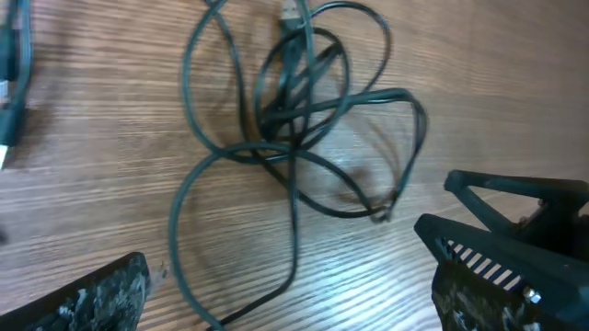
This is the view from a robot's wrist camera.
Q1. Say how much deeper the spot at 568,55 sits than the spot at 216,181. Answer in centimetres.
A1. Approx. 26.9 centimetres.

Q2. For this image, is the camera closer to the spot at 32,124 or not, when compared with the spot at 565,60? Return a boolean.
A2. True

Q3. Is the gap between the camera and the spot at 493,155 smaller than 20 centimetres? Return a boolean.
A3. False

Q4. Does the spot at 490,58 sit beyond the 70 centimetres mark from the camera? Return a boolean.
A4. False

